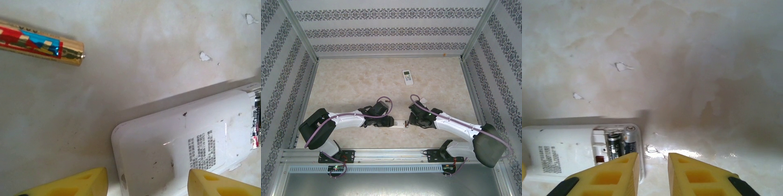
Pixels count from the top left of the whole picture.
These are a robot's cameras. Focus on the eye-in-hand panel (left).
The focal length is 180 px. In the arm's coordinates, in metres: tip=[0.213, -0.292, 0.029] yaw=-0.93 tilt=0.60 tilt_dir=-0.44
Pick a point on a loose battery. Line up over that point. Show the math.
Loose battery: at (44, 43)
Where the gripper would land: (148, 177)
Gap right in the picture ≈ -0.042 m
Gap up in the picture ≈ 0.062 m
Picture right, in the arm's axes = (cos(yaw), sin(yaw)) = (cos(-0.93), sin(-0.93)) = (0.598, -0.802)
Picture up, in the arm's axes = (-sin(yaw), cos(yaw)) = (0.802, 0.598)
Move = gap right × picture right + gap up × picture up = -0.042 × (0.598, -0.802) + 0.062 × (0.802, 0.598) = (0.025, 0.071) m
Goal = tip + move = (0.213, -0.292) + (0.025, 0.071) = (0.238, -0.221) m
Length of the move = √(0.025² + 0.071²) = 0.075 m
Lined up to begin with (within 0.02 m)? 0.075 ≥ 0.02, so no
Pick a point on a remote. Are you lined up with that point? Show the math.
Remote: at (187, 150)
Where the gripper would land: (148, 177)
Gap right in the picture ≈ 0.023 m
Gap up in the picture ≈ 0.010 m
Picture right, in the arm's axes = (cos(yaw), sin(yaw)) = (cos(-0.93), sin(-0.93)) = (0.598, -0.802)
Picture up, in the arm's axes = (-sin(yaw), cos(yaw)) = (0.802, 0.598)
Move = gap right × picture right + gap up × picture up = 0.023 × (0.598, -0.802) + 0.010 × (0.802, 0.598) = (0.022, -0.012) m
Goal = tip + move = (0.213, -0.292) + (0.022, -0.012) = (0.235, -0.304) m
Length of the move = √(0.022² + (-0.012)²) = 0.025 m
Lined up (within 0.02 m)? 0.025 ≥ 0.02, so no
